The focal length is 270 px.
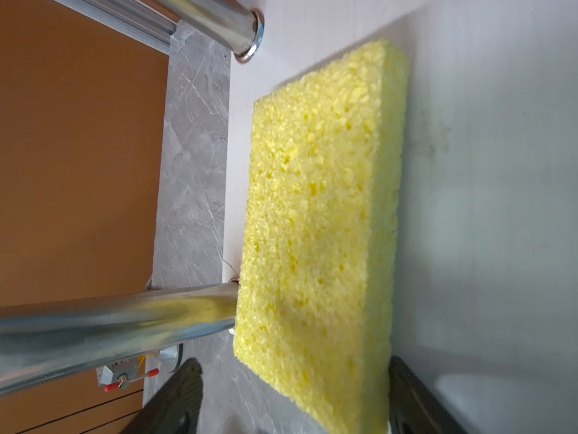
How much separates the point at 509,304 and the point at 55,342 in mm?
149

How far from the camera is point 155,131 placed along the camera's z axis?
492 mm

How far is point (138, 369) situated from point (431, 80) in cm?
40.2

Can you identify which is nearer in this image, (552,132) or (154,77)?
(552,132)

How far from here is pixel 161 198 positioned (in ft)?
1.446

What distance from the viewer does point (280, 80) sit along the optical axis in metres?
0.152

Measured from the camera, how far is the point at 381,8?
0.361 ft

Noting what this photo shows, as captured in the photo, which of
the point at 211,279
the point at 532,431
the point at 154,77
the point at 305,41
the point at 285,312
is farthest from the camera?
the point at 154,77

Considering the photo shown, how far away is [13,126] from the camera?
371mm

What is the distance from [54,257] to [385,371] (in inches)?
19.27

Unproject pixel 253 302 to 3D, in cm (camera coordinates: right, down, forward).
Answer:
(-1.7, 3.8, 12.9)

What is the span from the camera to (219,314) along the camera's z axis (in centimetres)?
14.6

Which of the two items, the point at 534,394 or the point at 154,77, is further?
the point at 154,77

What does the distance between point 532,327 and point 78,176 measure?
52.4cm

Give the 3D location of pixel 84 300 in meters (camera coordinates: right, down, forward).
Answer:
(-0.083, 0.032, 0.111)

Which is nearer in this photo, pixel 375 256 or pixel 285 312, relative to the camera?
pixel 375 256

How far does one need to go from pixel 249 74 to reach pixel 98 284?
0.432 meters

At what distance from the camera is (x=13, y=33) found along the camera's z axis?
0.374m

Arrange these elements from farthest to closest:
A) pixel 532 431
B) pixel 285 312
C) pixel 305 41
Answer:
1. pixel 305 41
2. pixel 285 312
3. pixel 532 431

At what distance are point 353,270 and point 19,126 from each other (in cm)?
50.1

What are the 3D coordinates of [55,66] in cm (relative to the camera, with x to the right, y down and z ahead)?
(-34.3, -20.8, 40.2)

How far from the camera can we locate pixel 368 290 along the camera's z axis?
87 millimetres

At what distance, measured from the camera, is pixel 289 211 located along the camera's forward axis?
0.116 m
